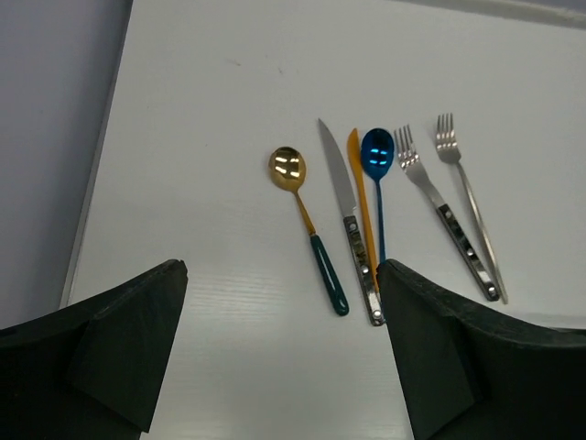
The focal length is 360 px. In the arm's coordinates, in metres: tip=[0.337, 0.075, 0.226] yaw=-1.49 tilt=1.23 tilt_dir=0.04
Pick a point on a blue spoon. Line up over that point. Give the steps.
Blue spoon: at (377, 148)
Where the gripper would land: (265, 313)
Offset right in the image ≈ 0.117 m
Offset up in the image ≈ 0.173 m
Image right, in the arm's axes = (cos(yaw), sin(yaw)) = (cos(-1.49), sin(-1.49)) = (0.081, -0.997)
Image up, in the arm's axes = (-sin(yaw), cos(yaw)) = (0.997, 0.081)
Move = offset right × image right + offset up × image up = 0.117 × (0.081, -0.997) + 0.173 × (0.997, 0.081) = (0.182, -0.103) m
Goal = tip + move = (0.337, 0.075) + (0.182, -0.103) = (0.519, -0.028) m
Length of the move = √(0.182² + (-0.103)²) = 0.209 m
Lined up before moving (within 0.02 m)? 0.209 ≥ 0.02, so no
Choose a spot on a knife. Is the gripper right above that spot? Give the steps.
Knife: at (339, 173)
Where the gripper would land: (265, 313)
Offset right in the image ≈ 0.078 m
Offset up in the image ≈ 0.151 m
Image right, in the arm's axes = (cos(yaw), sin(yaw)) = (cos(-1.49), sin(-1.49)) = (0.081, -0.997)
Image up, in the arm's axes = (-sin(yaw), cos(yaw)) = (0.997, 0.081)
Move = offset right × image right + offset up × image up = 0.078 × (0.081, -0.997) + 0.151 × (0.997, 0.081) = (0.157, -0.066) m
Goal = tip + move = (0.337, 0.075) + (0.157, -0.066) = (0.494, 0.009) m
Length of the move = √(0.157² + (-0.066)²) = 0.170 m
Lined up (within 0.02 m)? 0.170 ≥ 0.02, so no
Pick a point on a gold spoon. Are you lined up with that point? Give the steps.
Gold spoon: at (287, 170)
Where the gripper would land: (265, 313)
Offset right in the image ≈ 0.020 m
Offset up in the image ≈ 0.143 m
Image right, in the arm's axes = (cos(yaw), sin(yaw)) = (cos(-1.49), sin(-1.49)) = (0.081, -0.997)
Image up, in the arm's axes = (-sin(yaw), cos(yaw)) = (0.997, 0.081)
Move = offset right × image right + offset up × image up = 0.020 × (0.081, -0.997) + 0.143 × (0.997, 0.081) = (0.144, -0.008) m
Goal = tip + move = (0.337, 0.075) + (0.144, -0.008) = (0.481, 0.067) m
Length of the move = √(0.144² + (-0.008)²) = 0.144 m
Lined up (within 0.02 m)? 0.144 ≥ 0.02, so no
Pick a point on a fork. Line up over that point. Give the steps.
Fork: at (412, 165)
Where the gripper would land: (265, 313)
Offset right in the image ≈ 0.166 m
Offset up in the image ≈ 0.166 m
Image right, in the arm's axes = (cos(yaw), sin(yaw)) = (cos(-1.49), sin(-1.49)) = (0.081, -0.997)
Image up, in the arm's axes = (-sin(yaw), cos(yaw)) = (0.997, 0.081)
Move = offset right × image right + offset up × image up = 0.166 × (0.081, -0.997) + 0.166 × (0.997, 0.081) = (0.179, -0.152) m
Goal = tip + move = (0.337, 0.075) + (0.179, -0.152) = (0.516, -0.077) m
Length of the move = √(0.179² + (-0.152)²) = 0.235 m
Lined up before moving (within 0.02 m)? 0.235 ≥ 0.02, so no
